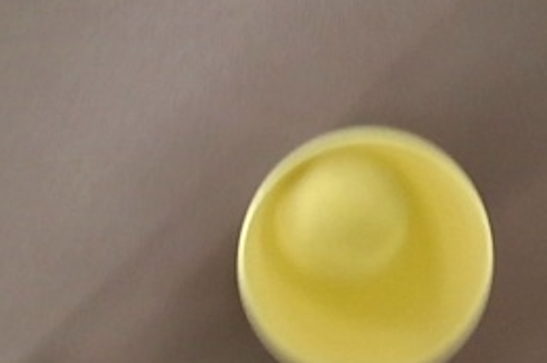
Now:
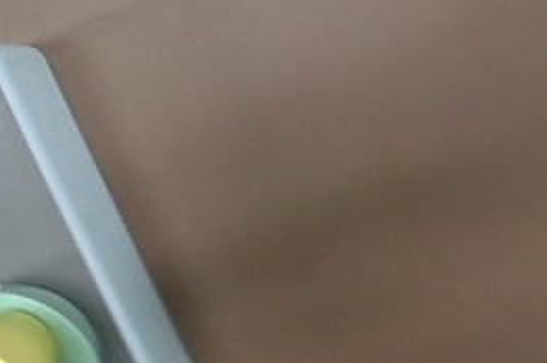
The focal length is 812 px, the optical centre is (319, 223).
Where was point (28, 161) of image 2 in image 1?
out of view
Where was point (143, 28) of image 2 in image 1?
[155, 293]
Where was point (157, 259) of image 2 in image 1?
out of view
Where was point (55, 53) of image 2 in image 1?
out of view
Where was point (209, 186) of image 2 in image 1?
out of view
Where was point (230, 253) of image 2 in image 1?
out of view
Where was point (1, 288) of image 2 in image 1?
out of view
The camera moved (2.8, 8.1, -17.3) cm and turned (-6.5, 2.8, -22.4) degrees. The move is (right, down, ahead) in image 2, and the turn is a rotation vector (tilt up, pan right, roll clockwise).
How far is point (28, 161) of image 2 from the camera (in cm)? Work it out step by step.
In image 1: out of view, so can't triangulate
Depth by eye ≈ 51.2 cm
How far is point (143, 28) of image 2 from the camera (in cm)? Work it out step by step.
In image 1: (155, 293)
Lens distortion: small
Without the rotation = (155, 293) rotated by (6.5, -2.8, 22.4) degrees = (117, 127)
Shift in y = 127 - 28 = 99 px
Pixels from centre = 127 - 223 = -96 px
Depth = (focal length × move down - pixels from centre × move ahead) / shift = (812 × 8.1 - (-96) × (-17.3)) / 99 = (6577.2 - 1660.8) / 99 = 4916.4 / 99 = 49.7 cm
